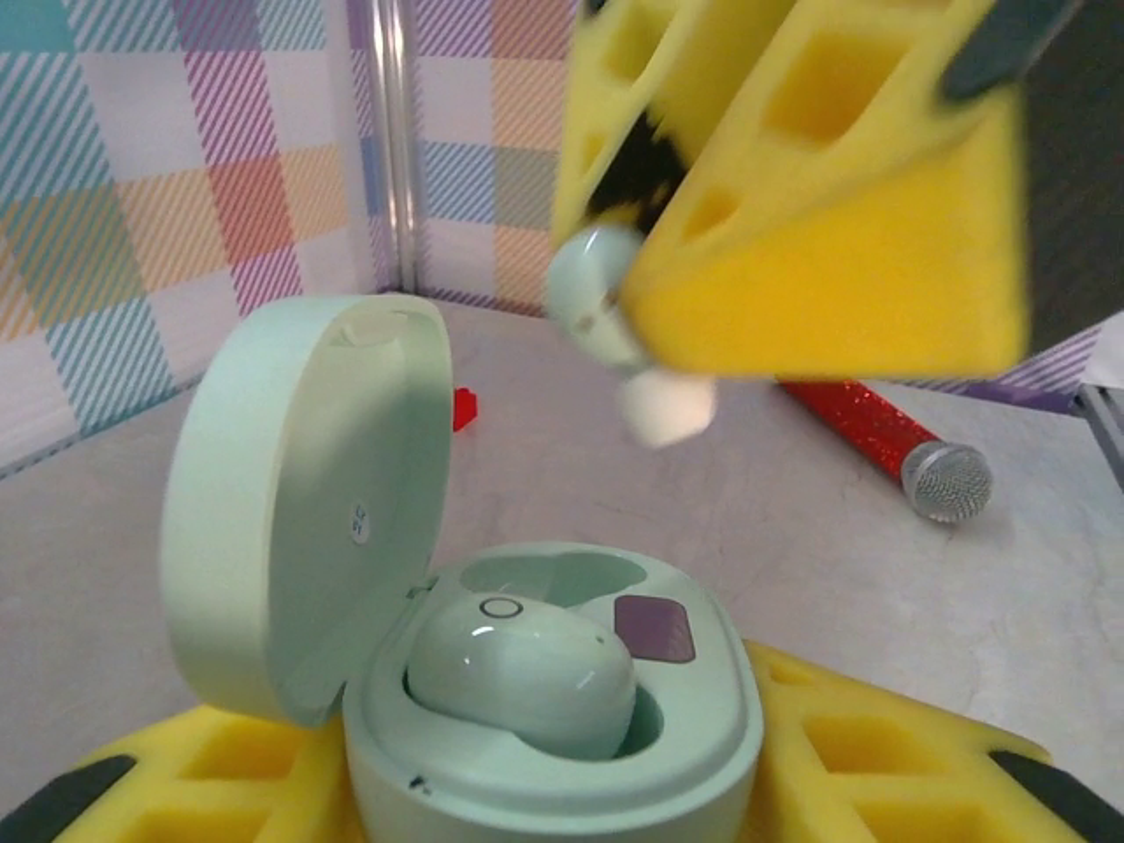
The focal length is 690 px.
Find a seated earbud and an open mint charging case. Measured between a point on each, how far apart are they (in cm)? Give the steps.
Seated earbud: pixel (518, 677), depth ≈ 5.8 cm
Open mint charging case: pixel (703, 729), depth ≈ 5.8 cm
Gap in the image plane ≈ 1.6 cm
Depth gap = 5.8 - 5.8 = 0.0 cm
Straight-line distance = √(gap in the image plane² + depth gap²) = √(1.6² + 0.0²) = 1.6 cm
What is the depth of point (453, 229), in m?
0.84
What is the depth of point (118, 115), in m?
0.51
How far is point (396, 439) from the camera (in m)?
0.09
